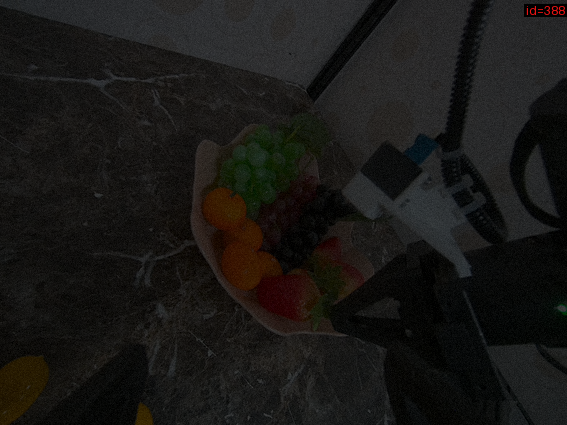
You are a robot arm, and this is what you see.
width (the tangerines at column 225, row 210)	1.6 in
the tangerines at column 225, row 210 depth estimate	9.1 in
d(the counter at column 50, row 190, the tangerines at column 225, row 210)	6.1 in
